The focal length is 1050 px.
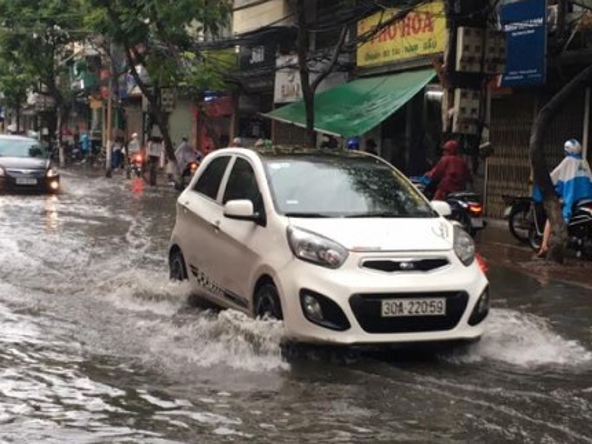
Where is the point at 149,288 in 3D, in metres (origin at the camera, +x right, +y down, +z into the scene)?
(-1.48, 0.67, 10.56)

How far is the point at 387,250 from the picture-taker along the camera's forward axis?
7.33m

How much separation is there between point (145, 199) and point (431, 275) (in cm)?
2073

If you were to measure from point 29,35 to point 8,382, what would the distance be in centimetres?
4004

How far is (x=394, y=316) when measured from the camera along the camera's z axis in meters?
7.21

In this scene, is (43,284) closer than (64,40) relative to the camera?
Yes

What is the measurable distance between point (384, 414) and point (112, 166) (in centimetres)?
3694

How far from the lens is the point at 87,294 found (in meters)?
10.8

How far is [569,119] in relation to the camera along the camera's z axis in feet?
65.2

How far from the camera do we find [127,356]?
7.81m

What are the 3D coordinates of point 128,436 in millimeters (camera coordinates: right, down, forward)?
(-915, 1172, 5702)

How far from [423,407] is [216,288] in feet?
10.1

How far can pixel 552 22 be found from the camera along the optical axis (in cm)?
1931

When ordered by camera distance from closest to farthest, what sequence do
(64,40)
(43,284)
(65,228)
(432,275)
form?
(432,275), (43,284), (65,228), (64,40)

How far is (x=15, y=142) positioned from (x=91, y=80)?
92.7ft

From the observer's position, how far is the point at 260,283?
26.1 ft

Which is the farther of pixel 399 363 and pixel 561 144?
pixel 561 144

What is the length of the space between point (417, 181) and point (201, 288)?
818 cm

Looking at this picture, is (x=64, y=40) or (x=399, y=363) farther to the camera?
(x=64, y=40)

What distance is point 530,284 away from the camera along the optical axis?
40.7 ft

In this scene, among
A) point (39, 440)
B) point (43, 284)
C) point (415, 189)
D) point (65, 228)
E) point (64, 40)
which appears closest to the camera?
point (39, 440)

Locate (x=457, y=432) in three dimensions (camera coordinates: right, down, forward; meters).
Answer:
(0.90, 1.17, 5.78)

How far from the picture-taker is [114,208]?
23.7 meters
